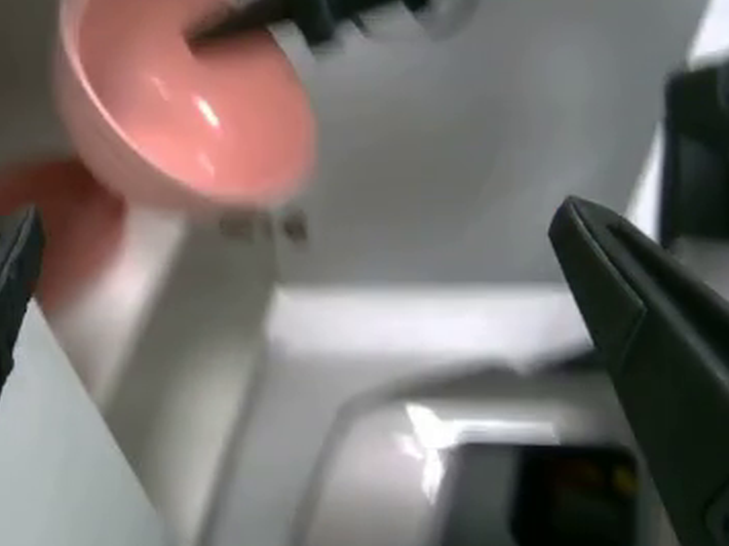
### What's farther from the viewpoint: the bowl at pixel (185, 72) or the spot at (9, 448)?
the bowl at pixel (185, 72)

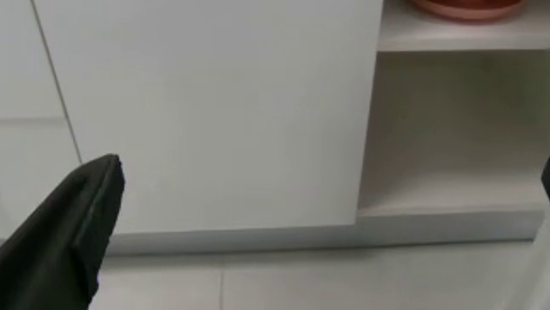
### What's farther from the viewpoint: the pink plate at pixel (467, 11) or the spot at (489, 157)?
the spot at (489, 157)

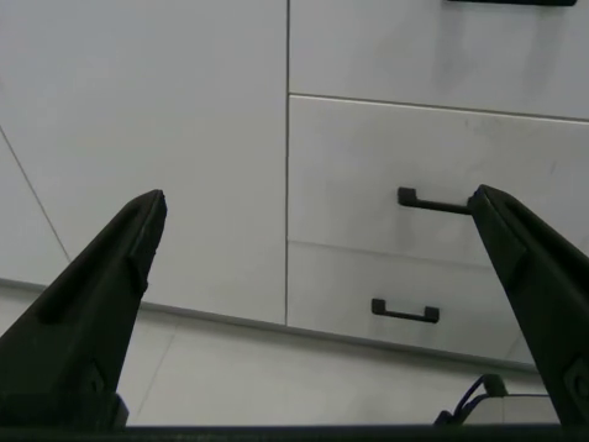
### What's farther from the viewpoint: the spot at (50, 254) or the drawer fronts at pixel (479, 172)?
the spot at (50, 254)

